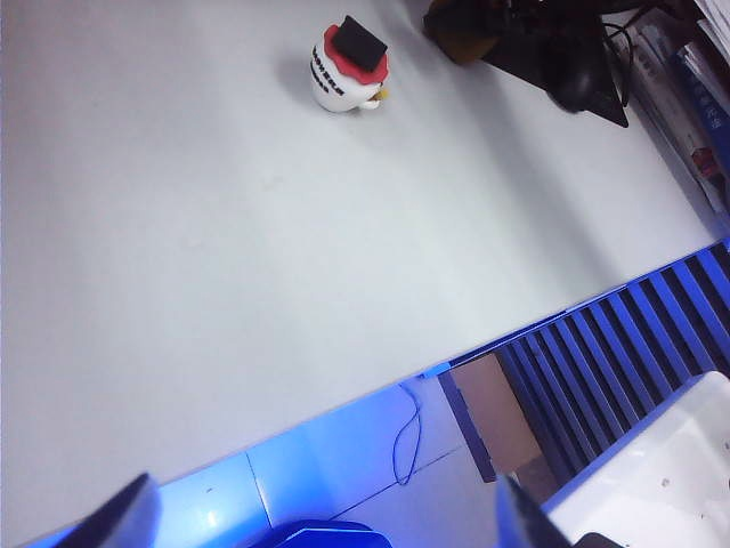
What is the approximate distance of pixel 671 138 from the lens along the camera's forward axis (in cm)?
69.2

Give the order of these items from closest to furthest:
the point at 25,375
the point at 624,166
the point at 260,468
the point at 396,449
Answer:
1. the point at 25,375
2. the point at 624,166
3. the point at 260,468
4. the point at 396,449

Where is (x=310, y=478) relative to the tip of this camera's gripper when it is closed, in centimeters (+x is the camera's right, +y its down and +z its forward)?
(-12.8, 39.9, 102.2)

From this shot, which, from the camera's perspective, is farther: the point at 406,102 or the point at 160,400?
the point at 406,102

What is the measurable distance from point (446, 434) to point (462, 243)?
1.027m

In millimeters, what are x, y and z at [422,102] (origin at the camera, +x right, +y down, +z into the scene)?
(42, -153, 459)

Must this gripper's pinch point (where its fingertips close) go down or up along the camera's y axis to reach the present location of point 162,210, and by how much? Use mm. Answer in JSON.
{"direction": "up", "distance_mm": 74}

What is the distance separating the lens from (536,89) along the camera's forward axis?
0.573 metres

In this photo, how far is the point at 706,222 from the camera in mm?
650

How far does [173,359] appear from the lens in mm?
260

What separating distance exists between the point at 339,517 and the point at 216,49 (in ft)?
3.306

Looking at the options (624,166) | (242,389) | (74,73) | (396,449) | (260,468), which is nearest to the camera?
(242,389)

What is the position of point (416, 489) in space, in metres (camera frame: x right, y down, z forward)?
(0.100, 0.506, 1.230)

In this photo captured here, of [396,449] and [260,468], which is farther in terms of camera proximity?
[396,449]

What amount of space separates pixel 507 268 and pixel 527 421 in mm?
1106

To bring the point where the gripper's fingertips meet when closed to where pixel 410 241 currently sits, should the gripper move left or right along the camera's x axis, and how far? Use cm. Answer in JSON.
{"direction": "right", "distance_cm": 3.5}

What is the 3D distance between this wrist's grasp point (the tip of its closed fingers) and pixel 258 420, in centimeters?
18.3

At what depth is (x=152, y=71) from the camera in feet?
1.077

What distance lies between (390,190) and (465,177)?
0.087m

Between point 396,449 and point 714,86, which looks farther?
point 396,449

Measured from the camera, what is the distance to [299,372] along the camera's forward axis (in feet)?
0.950

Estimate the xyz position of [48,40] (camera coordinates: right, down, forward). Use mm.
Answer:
(-190, -137, 301)

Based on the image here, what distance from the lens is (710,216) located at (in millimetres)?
664

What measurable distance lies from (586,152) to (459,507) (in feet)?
3.234

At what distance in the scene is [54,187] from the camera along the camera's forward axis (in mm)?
267

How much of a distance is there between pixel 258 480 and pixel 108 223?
909 mm

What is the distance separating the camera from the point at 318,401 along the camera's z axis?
0.945ft
